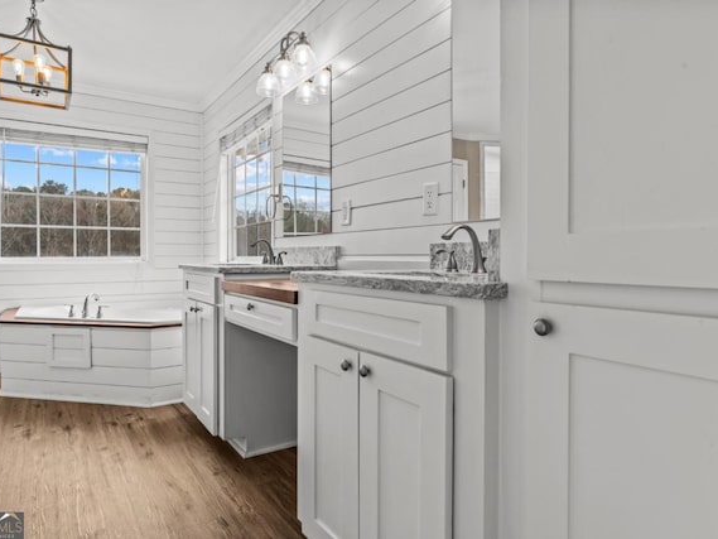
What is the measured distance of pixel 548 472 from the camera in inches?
35.9

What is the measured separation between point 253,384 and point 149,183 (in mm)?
2953

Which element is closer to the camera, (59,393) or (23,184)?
(59,393)

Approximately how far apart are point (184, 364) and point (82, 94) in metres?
2.78

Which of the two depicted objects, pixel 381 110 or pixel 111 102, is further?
pixel 111 102

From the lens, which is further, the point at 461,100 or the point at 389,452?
the point at 461,100

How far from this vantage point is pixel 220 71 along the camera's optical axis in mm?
3907

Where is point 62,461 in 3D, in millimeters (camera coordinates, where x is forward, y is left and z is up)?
(2250, 1376, -890)

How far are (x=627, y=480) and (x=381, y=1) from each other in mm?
2090

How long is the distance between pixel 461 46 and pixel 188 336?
2095mm

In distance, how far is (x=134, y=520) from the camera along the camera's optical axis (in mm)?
1757

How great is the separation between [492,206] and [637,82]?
89 cm

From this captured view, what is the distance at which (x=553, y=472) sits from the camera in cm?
90

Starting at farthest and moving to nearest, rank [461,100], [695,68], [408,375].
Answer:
1. [461,100]
2. [408,375]
3. [695,68]

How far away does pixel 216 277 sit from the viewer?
2432mm

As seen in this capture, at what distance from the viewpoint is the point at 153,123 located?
14.9 ft

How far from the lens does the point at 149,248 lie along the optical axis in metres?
4.55

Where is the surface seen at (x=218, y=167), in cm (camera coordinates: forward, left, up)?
(436, 125, 91)

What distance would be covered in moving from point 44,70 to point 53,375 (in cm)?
196

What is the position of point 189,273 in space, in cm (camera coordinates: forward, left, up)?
(283, 98, -2)

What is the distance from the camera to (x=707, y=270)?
688 mm

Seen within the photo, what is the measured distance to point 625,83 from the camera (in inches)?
31.2

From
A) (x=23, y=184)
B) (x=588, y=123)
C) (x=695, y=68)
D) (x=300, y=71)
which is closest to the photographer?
(x=695, y=68)
